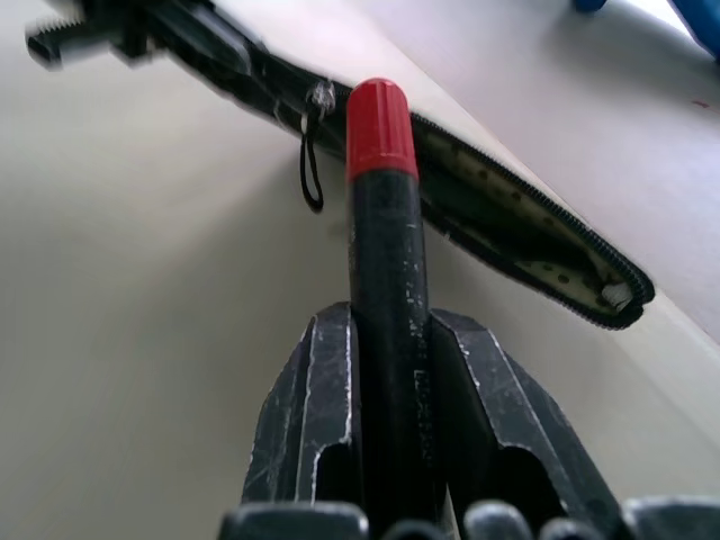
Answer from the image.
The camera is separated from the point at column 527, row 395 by 6.3 cm.
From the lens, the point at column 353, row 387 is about 6.3 cm away.
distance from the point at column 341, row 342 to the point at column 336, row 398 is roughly 1.5 cm
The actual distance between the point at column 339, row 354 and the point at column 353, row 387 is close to 0.8 cm.
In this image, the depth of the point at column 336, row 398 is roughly 6.1 cm.
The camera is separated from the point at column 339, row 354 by 7.1 cm.
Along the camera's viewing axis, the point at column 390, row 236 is 9.5 cm out.
